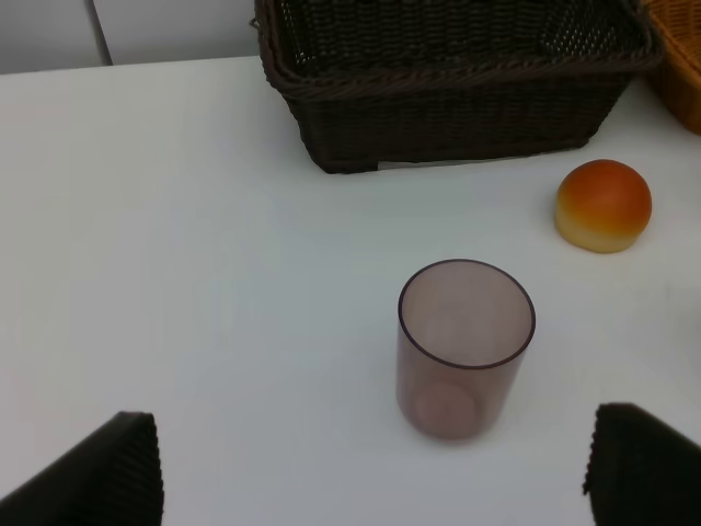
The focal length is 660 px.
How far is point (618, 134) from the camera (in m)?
0.569
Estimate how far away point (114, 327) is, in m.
0.443
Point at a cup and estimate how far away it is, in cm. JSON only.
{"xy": [464, 347], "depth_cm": 39.5}
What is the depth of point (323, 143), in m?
0.503
